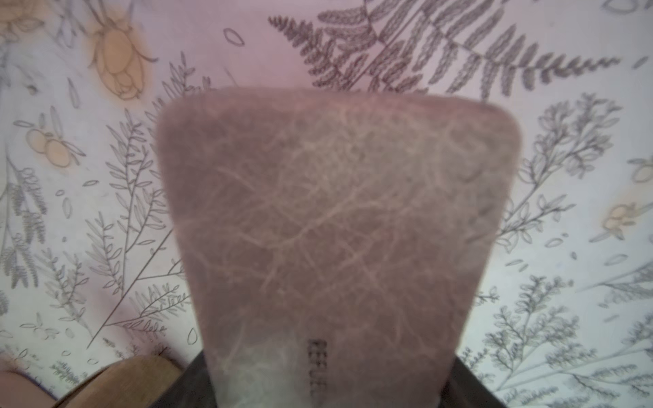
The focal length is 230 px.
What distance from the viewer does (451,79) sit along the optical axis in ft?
0.243

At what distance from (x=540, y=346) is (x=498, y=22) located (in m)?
0.135

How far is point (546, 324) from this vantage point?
0.107 meters

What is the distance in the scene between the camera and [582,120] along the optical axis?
80mm

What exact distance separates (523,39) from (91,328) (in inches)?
9.41

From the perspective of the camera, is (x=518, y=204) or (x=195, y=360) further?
(x=518, y=204)

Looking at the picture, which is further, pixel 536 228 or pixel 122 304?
pixel 122 304

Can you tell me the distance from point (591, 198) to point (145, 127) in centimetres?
17.5

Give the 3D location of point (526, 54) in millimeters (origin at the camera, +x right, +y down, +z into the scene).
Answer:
(64, -44, 72)

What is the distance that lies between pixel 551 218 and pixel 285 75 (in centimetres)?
11.4

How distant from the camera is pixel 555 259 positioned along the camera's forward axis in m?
0.098

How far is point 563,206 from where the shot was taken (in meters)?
0.089

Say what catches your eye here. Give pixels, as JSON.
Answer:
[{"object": "grey case", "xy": [335, 219]}]

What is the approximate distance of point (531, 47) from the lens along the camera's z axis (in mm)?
72

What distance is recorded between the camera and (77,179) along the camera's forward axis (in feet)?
0.320

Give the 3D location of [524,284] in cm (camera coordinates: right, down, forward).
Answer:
(9.0, 3.4, 10.2)

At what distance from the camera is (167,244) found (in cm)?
10.9

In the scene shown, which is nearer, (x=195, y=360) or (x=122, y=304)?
(x=195, y=360)
